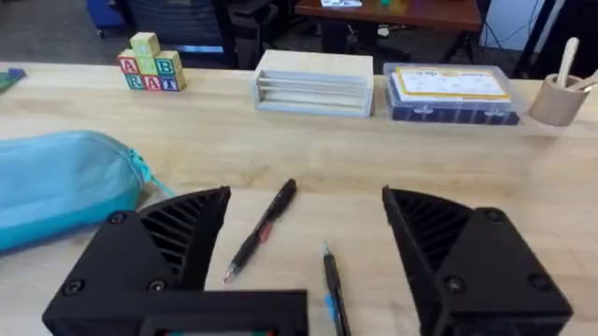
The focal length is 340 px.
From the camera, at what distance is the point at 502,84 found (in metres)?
0.54

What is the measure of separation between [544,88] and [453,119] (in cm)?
14.2

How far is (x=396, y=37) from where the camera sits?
3.00 metres

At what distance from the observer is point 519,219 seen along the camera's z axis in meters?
0.38

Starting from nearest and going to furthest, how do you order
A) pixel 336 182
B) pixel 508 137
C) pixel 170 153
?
pixel 336 182 < pixel 170 153 < pixel 508 137

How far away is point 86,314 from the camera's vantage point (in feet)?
0.32

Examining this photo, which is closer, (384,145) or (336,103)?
(384,145)

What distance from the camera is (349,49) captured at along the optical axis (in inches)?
108.68

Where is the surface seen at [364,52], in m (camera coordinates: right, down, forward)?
(0.501, -0.896, 2.786)

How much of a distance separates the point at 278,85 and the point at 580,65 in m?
2.00

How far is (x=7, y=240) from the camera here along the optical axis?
0.33 metres

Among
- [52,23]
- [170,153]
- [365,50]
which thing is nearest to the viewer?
[170,153]

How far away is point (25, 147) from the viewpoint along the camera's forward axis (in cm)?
31.7

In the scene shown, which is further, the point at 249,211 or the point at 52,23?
the point at 52,23

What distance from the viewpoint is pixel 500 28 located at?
8.916 feet

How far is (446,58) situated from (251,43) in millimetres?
1476

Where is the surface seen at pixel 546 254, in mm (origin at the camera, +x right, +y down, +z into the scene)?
(245, 93, 345)

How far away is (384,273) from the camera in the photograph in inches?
12.90

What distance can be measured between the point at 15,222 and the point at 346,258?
32.0cm

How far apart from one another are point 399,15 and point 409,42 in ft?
6.03

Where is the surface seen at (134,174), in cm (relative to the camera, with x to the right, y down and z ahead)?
(-18.3, 1.3, 37.1)

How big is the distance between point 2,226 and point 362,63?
0.50 m

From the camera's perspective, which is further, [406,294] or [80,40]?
[80,40]
